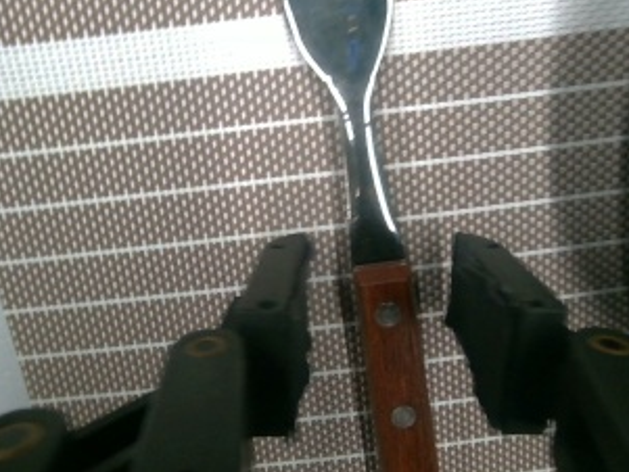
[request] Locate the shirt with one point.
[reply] I can't find the shirt in this picture.
[request] Compute the depth of the placemat at (105, 199) in camera coordinates. Use centimeters. Tell me briefly.
[reply] The camera is 11.2 cm from the placemat at (105, 199).
[request] What's the camera depth reading for the reddish wooden handle? Use centimeters. Tell me briefly.
[reply] Looks like 9.3 cm.
